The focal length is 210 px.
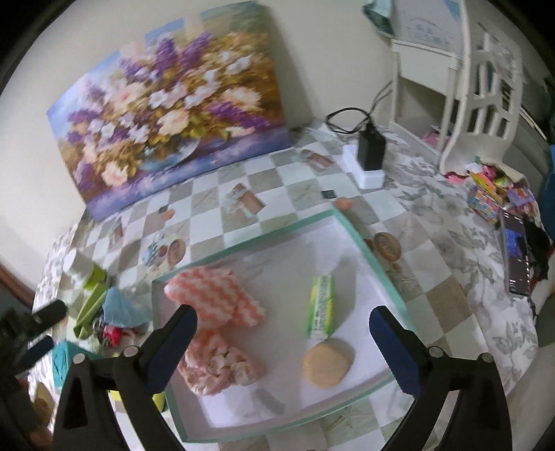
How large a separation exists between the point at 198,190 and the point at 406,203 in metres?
0.410

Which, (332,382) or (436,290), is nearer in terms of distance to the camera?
(332,382)

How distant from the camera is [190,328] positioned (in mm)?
96

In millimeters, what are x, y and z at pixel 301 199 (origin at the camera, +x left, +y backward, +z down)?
(-35, -356, -77)

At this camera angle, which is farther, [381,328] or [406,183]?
[406,183]

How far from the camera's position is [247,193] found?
38.3cm

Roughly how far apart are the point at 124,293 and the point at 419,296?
16.99 inches

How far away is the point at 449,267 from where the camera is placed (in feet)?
0.805

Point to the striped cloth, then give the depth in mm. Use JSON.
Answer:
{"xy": [215, 298], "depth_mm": 215}

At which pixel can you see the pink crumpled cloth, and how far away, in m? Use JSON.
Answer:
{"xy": [219, 371], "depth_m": 0.192}

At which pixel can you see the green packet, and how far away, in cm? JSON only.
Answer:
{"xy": [321, 305], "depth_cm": 20.2}

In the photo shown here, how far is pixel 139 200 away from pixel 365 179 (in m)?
0.529

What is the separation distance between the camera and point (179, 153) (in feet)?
1.362

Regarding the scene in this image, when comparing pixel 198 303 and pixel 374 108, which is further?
pixel 374 108

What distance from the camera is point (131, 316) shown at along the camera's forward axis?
0.236 meters

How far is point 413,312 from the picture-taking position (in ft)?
0.738

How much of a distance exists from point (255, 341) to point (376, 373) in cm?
14.8

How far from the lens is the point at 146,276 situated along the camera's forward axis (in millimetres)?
316

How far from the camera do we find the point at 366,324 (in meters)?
0.225

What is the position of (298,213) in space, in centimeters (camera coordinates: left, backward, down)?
(-2.7, -34.1, -5.0)
